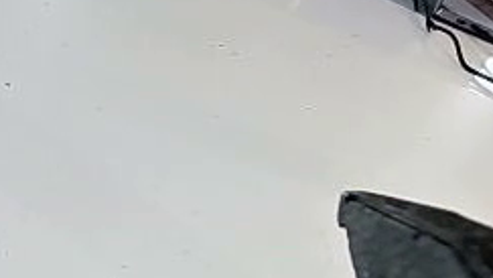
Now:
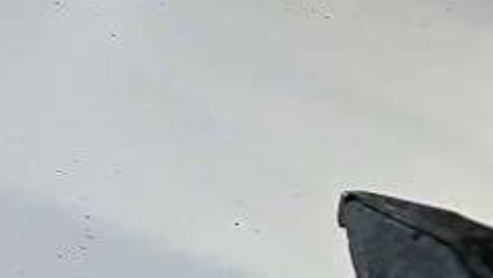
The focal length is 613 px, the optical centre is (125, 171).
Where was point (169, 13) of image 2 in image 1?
[72, 56]
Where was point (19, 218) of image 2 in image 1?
out of view
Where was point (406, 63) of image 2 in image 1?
[310, 98]
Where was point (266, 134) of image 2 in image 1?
[163, 187]
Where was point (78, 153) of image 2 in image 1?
out of view
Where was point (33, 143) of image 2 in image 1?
out of view
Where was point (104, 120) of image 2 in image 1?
out of view
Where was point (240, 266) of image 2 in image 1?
out of view
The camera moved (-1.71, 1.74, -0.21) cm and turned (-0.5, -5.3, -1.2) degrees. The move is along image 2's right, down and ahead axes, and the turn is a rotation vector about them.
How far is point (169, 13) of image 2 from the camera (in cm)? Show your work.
Match in image 1: (72, 56)
Lens distortion: small
Without the rotation = (72, 56) rotated by (0.5, 5.3, 1.2) degrees = (131, 50)
Disparity in x = 131 - 169 = -38 px
Pixels from centre = 131 - 125 = 6 px
Depth = (focal length * move right - pixels from centre * move ahead) / disparity = (613 * (-1.71) - 6 * (-0.21)) / (-38) = (-1048.23 - (-1.26)) / (-38) = -1046.97 / (-38) = 27.6 cm
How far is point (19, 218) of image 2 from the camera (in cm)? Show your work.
Match in image 1: out of view, so can't triangulate
Depth ≈ 14.9 cm
